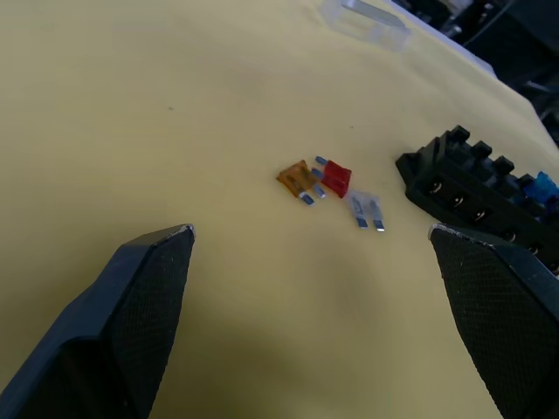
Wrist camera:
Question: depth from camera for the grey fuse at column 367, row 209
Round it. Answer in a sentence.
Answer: The distance from the camera to the grey fuse at column 367, row 209 is 16 centimetres.

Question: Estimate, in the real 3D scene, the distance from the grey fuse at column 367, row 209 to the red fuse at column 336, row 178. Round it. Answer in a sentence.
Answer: Measured in 3D, the distance from the grey fuse at column 367, row 209 to the red fuse at column 336, row 178 is 2 centimetres.

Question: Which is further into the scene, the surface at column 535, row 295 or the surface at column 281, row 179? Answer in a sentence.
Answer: Between the surface at column 535, row 295 and the surface at column 281, row 179, the object deeper in the scene is the surface at column 281, row 179.

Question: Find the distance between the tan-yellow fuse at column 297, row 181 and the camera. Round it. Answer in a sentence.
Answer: Measured from the camera, the tan-yellow fuse at column 297, row 181 is 15 centimetres away.

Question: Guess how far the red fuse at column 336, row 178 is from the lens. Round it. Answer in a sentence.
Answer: The red fuse at column 336, row 178 has a depth from the camera of 16 centimetres.

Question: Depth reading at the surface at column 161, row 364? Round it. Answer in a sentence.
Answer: By my estimate, the surface at column 161, row 364 is 7 centimetres from the camera.

